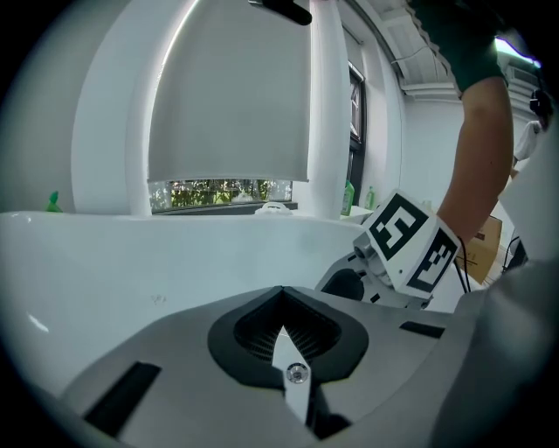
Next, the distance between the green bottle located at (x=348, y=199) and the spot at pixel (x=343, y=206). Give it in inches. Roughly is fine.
2 inches
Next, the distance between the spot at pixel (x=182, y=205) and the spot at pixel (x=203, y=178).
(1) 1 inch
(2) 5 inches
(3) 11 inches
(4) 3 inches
(3)
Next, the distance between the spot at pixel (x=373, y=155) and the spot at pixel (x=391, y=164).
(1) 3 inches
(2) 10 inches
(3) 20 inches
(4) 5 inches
(2)
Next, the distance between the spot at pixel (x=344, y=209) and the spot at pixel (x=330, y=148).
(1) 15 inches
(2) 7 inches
(1)
